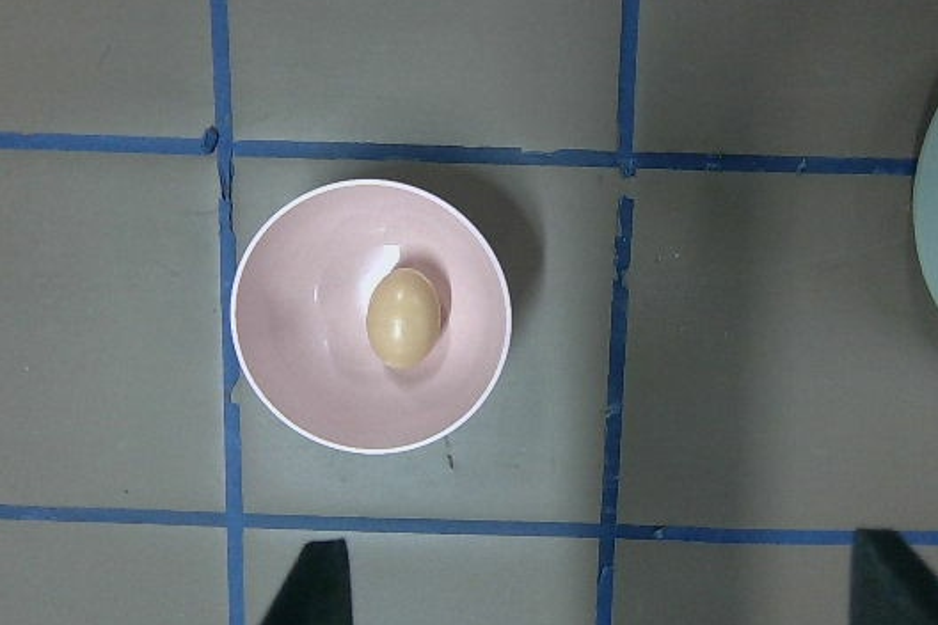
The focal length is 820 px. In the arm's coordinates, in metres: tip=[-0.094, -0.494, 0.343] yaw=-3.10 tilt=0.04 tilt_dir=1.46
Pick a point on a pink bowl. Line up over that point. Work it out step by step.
Pink bowl: at (310, 270)
Spot straight below the gripper: (555, 273)
Gap right in the image ~ -0.146 m
Gap up in the image ~ 0.005 m
Image right, in the arm's axes = (cos(yaw), sin(yaw)) = (cos(-3.10), sin(-3.10)) = (-0.999, -0.042)
Image up, in the arm's axes = (-sin(yaw), cos(yaw)) = (0.042, -0.999)
Move = gap right * image right + gap up * image up = -0.146 * (-0.999, -0.042) + 0.005 * (0.042, -0.999) = (0.146, 0.001) m
Target = tip + move = (-0.094, -0.494) + (0.146, 0.001) = (0.052, -0.493) m
Length of the move = sqrt(0.146**2 + 0.001**2) = 0.146 m
Lined up before the move (within 0.02 m)? 0.146 >= 0.02, so no
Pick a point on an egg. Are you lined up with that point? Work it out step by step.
Egg: at (405, 315)
Spot straight below the gripper: (555, 273)
Gap right in the image ~ -0.086 m
Gap up in the image ~ -0.017 m
Image right, in the arm's axes = (cos(yaw), sin(yaw)) = (cos(-3.10), sin(-3.10)) = (-0.999, -0.042)
Image up, in the arm's axes = (-sin(yaw), cos(yaw)) = (0.042, -0.999)
Move = gap right * image right + gap up * image up = -0.086 * (-0.999, -0.042) + (-0.017) * (0.042, -0.999) = (0.085, 0.021) m
Target = tip + move = (-0.094, -0.494) + (0.085, 0.021) = (-0.009, -0.473) m
Length of the move = sqrt(0.085**2 + 0.021**2) = 0.088 m
Lined up (within 0.02 m)? 0.088 >= 0.02, so no
